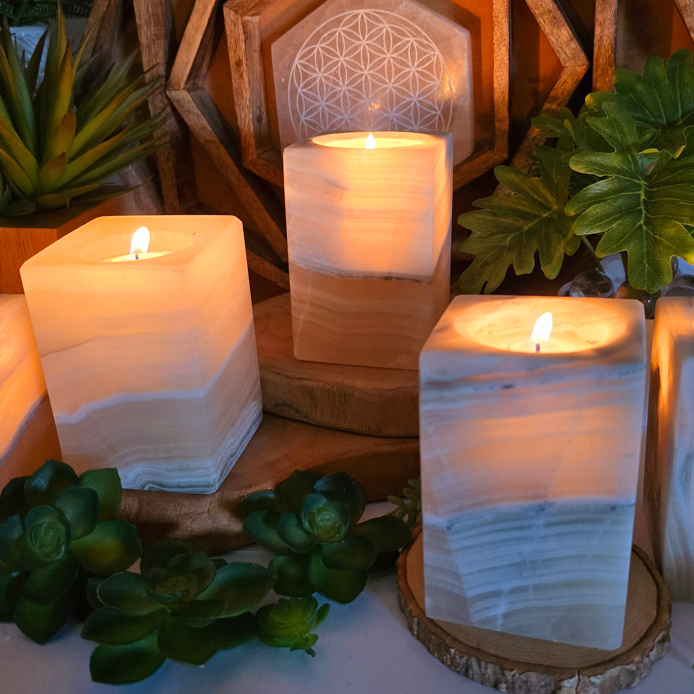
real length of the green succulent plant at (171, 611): 0.075 m
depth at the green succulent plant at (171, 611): 0.435 m
